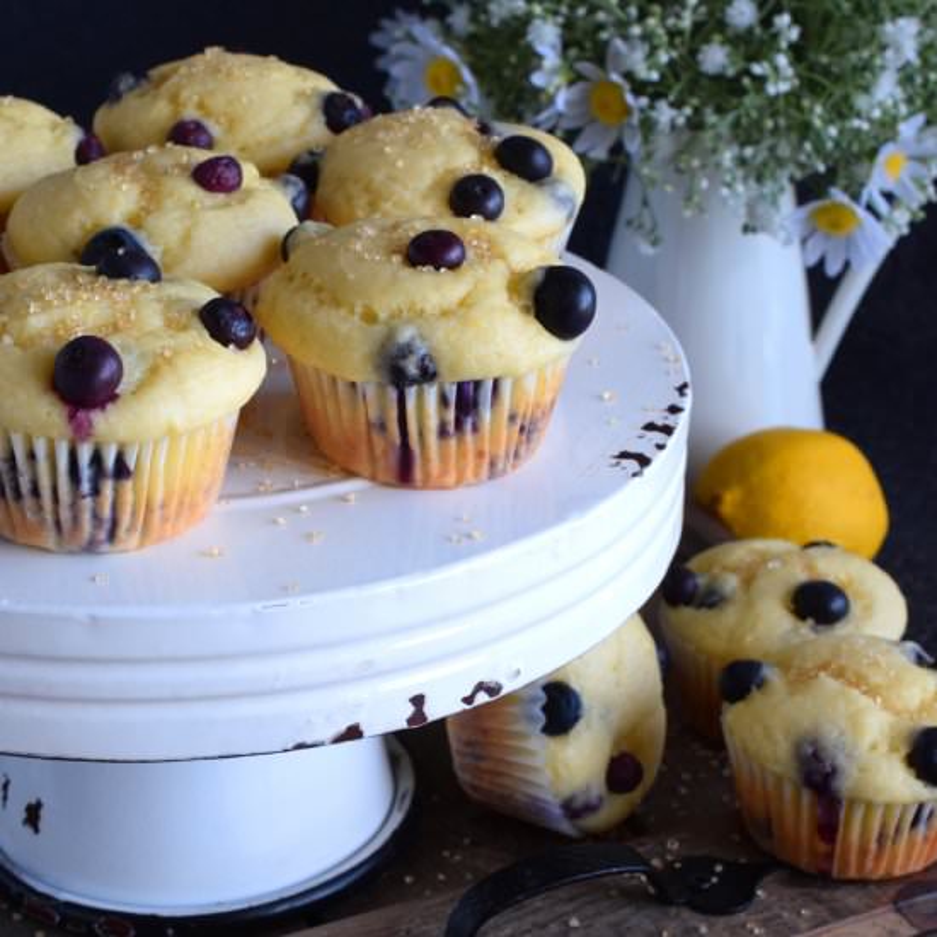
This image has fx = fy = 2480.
What's the as-the-crow-flies distance from the yellow lemon seen at (796, 489) to the blueberry seen at (87, 372)? Reply in plain English.
Best guess: 303 millimetres.

I'm about to grab the blueberry seen at (87, 372). How wide is it? Reply in plain English.
Best guess: 16 millimetres.

From this photo, how wide is the blueberry muffin seen at (425, 344)? Reply in plain English.
I'd put it at 76 millimetres.

Let me check the distance from the blueberry muffin seen at (425, 344) to the pitcher handle seen at (842, 312). Reply in plain English.
They're about 304 millimetres apart.

How much does the yellow lemon seen at (796, 489) measure along its longest side? Reply in plain English.
Around 61 millimetres long.

